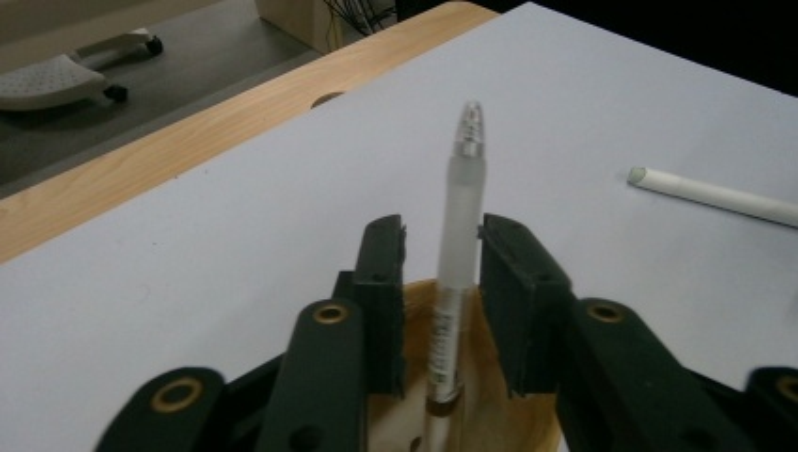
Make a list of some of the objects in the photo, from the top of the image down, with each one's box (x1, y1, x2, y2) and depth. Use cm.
- white chair base: [0, 28, 164, 111], 136.0 cm
- white paper tube: [627, 168, 798, 228], 23.9 cm

